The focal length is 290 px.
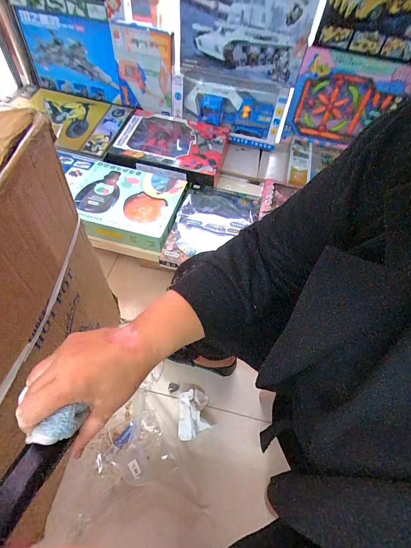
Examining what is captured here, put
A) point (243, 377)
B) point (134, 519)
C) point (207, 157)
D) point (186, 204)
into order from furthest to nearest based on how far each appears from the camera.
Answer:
point (207, 157) > point (186, 204) > point (243, 377) > point (134, 519)

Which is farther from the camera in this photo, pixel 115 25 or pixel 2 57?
pixel 2 57

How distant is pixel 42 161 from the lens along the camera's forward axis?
1.318 ft

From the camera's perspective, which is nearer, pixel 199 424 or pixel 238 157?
pixel 199 424

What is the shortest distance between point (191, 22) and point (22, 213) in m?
1.338

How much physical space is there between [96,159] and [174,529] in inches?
46.63

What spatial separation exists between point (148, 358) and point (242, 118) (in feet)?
4.226

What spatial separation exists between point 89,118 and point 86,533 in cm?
141.5

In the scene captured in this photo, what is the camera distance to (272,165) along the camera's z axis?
138.9 cm

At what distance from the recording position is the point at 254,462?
0.758m

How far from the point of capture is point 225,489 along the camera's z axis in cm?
71.3

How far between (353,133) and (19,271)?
1515 millimetres

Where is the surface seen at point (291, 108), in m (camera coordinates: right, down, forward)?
(0.390, -0.750, 1.323)

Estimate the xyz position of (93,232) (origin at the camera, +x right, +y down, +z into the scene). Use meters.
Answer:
(-0.371, -0.138, 0.967)

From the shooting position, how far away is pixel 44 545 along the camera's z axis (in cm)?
57.6

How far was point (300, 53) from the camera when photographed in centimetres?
120.3

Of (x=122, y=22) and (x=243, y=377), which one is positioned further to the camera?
(x=122, y=22)

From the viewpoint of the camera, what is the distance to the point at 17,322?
38.6cm

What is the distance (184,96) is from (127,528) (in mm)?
1504

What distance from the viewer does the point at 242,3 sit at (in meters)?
1.238

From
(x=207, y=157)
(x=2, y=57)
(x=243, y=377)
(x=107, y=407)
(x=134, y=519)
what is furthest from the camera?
(x=2, y=57)

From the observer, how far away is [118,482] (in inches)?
26.16

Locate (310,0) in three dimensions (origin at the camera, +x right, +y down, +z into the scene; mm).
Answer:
(400, -1046, 1117)
